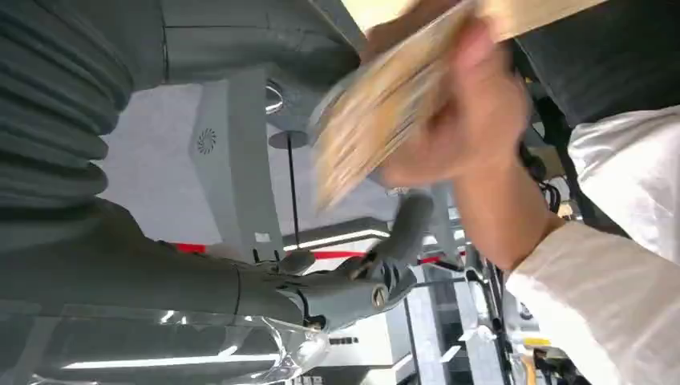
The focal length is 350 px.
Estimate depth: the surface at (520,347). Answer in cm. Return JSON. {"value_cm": 143.8}
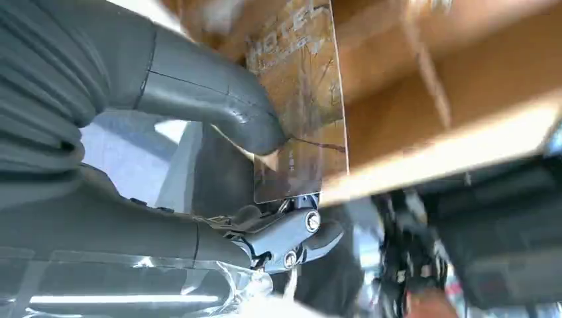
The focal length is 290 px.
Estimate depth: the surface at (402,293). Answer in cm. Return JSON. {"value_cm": 173.2}
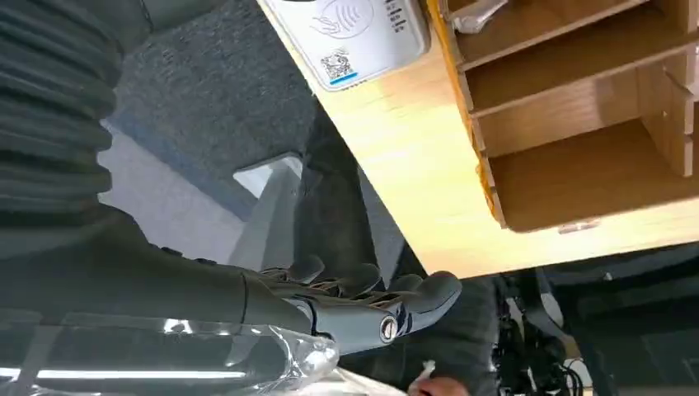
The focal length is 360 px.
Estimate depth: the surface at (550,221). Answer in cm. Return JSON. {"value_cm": 21.9}
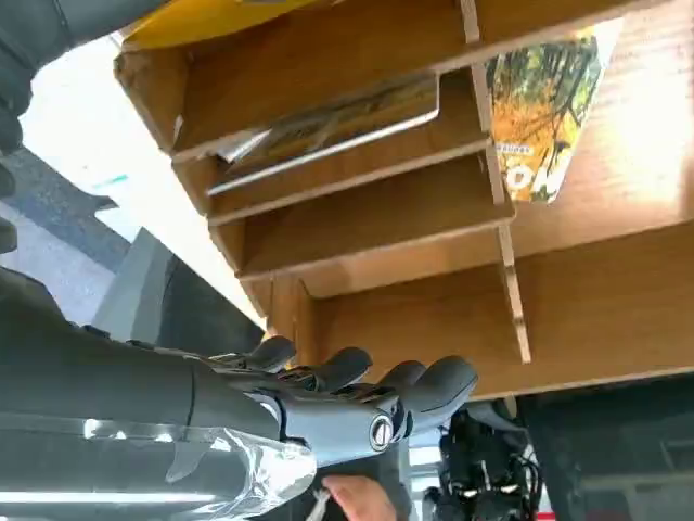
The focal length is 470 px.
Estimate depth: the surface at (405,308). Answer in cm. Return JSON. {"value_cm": 23.4}
